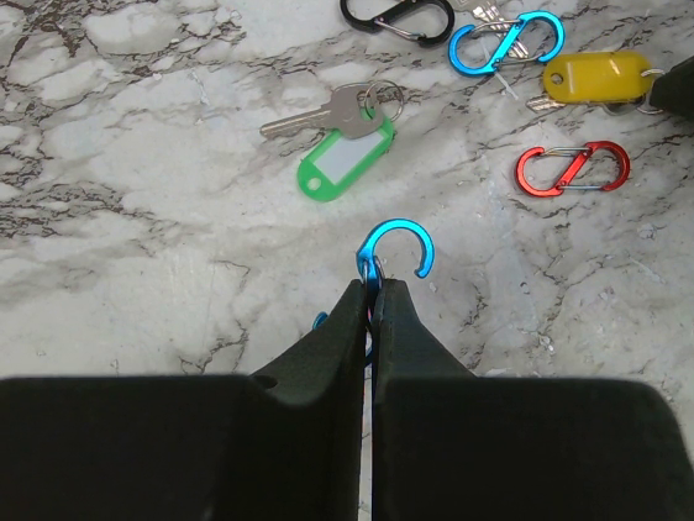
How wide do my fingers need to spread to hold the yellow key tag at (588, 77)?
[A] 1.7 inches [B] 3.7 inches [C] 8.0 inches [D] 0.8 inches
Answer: [D] 0.8 inches
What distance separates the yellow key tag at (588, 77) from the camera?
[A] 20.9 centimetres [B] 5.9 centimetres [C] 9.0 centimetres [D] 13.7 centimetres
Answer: [A] 20.9 centimetres
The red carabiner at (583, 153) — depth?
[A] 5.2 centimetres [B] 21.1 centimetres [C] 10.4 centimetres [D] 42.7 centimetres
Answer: [B] 21.1 centimetres
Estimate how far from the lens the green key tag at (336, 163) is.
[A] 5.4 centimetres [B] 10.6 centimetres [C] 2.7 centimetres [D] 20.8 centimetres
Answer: [D] 20.8 centimetres
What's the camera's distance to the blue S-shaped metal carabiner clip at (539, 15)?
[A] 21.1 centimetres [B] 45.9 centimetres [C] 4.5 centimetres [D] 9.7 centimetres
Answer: [A] 21.1 centimetres
